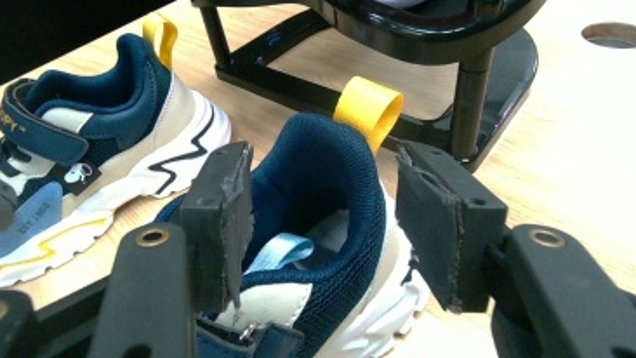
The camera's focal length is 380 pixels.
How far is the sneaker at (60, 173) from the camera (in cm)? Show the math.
True span ≈ 11.1 cm
Endpoints: (8, 87), (99, 235)
Apparent span = sqrt((99 - 8)^2 + (235 - 87)^2) = 174 px
Distance = focal length * true span / apparent span = 380 * 11.1 / 174 = 24.2 cm
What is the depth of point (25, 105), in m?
0.23
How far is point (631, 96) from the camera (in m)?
0.28
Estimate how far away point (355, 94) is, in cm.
15.1
